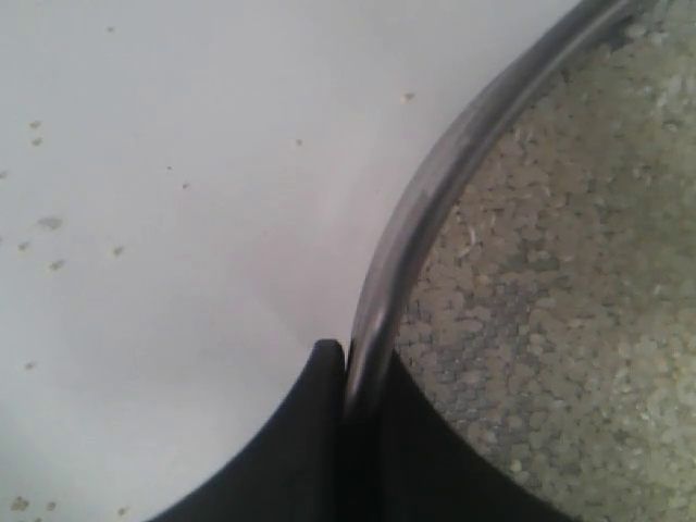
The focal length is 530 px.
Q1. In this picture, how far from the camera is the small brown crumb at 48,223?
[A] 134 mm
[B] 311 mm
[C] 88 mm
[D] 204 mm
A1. [A]

